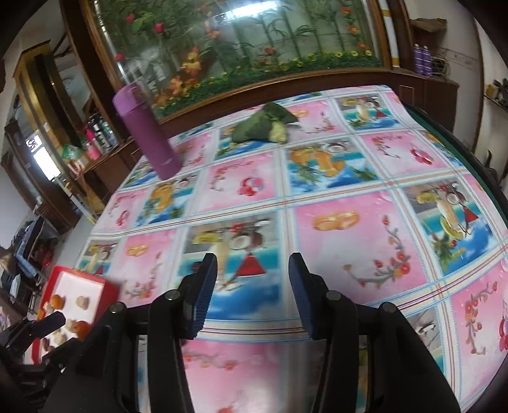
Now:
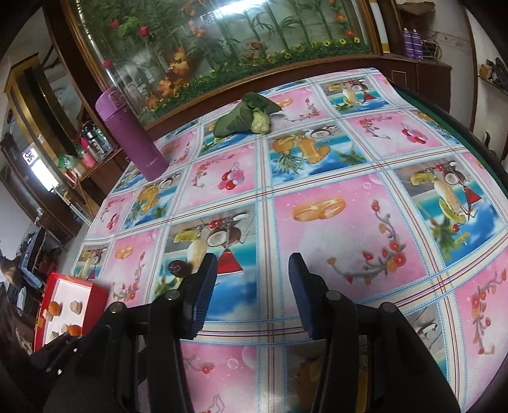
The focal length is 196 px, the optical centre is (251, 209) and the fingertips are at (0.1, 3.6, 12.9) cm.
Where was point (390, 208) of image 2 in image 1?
[397, 223]
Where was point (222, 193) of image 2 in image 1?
[242, 199]
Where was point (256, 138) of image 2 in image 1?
[274, 147]
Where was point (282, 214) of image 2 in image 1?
[302, 223]
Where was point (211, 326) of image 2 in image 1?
[236, 325]
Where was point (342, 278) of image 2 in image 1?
[356, 283]
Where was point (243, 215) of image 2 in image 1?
[265, 222]
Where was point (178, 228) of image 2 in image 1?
[198, 230]
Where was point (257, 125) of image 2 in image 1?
[275, 134]
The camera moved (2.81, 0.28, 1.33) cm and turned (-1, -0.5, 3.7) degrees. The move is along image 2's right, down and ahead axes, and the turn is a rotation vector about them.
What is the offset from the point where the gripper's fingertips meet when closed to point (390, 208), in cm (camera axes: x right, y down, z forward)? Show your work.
Same point in image 1: (397, 223)
Lens distortion: too large to triangulate
Depth ≈ 15.4 cm
Right of the camera ≈ 13.3 cm
Down from the camera ≈ -0.1 cm
Offset = (right, down, depth) - fingertips = (13.3, -0.1, 15.4) - (0.1, 3.6, 12.9) = (13.2, -3.7, 2.5) cm
Is that point where the fingertips would close? no
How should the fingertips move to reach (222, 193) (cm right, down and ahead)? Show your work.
Same point in image 1: (242, 199)
Lens distortion: small
Corrected for the turn = (242, 199) rotated by (1, 0.5, -3.7) degrees = (243, 196)
Disparity in x = 243 - 222 = 21 px
Pixels from centre = 243 - 251 = -8 px
Depth = (focal length * move right - pixels from centre * move ahead) / disparity = (196 * 2.81 - (-8) * 1.33) / 21 = (550.76 - (-10.64)) / 21 = 561.4 / 21 = 26.7 cm
Right of the camera = (x - centre x) * depth / focal length = (222 - 251) * 26.7 / 196 = -4.0 cm
Down from the camera = (y - centre y) * depth / focal length = (193 - 209) * 26.7 / 196 = -2.2 cm
Offset = (right, down, depth) - fingertips = (-4.0, -2.2, 26.7) - (0.1, 3.6, 12.9) = (-4.1, -5.8, 13.8) cm
Is that point where the fingertips would close? no
